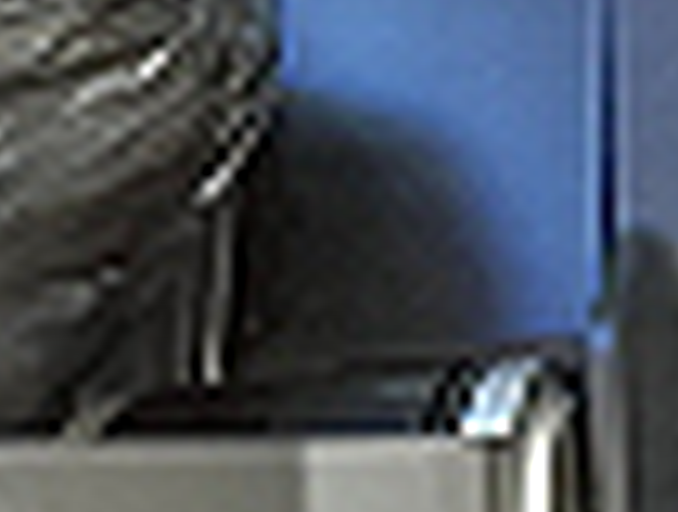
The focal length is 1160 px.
distance the spot at pixel (275, 160) and the spot at pixel (70, 32)
(Unit: millimetres) Digits only. Answer: 166
Relative to the camera, is the spot at pixel (198, 262) farther off than the spot at pixel (620, 326)? Yes or no? Answer: yes
Given the spot at pixel (505, 249) and the spot at pixel (275, 160), return the one farther from the camera. Answer: spot at pixel (275, 160)
How far into the scene is the spot at pixel (147, 160), counting from the camera? (Unit: millimetres) Digits only. Answer: 379
What depth would a depth sensor at the camera report for the spot at pixel (70, 32)? (Unit: millimetres) Digits only. Answer: 344
Tell me the distance between the spot at pixel (466, 326) and the spot at pixel (198, 262). (Unit: millimetres) Digits only. Answer: 120
Is the camera more than 570 mm away from the spot at pixel (466, 326)? Yes or no? Answer: no
